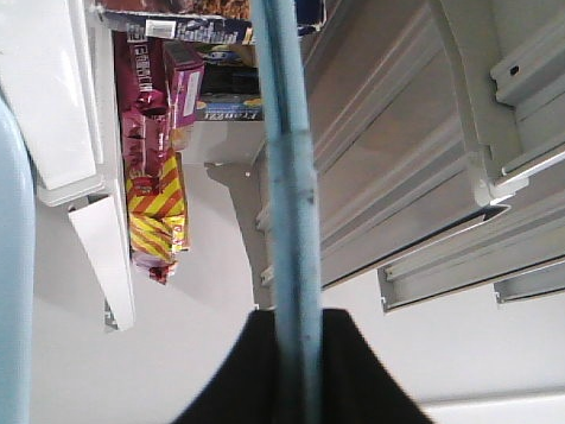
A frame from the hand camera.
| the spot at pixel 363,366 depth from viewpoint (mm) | 94 |
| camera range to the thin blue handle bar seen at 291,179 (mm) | 102 |
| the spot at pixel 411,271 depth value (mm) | 1156 |
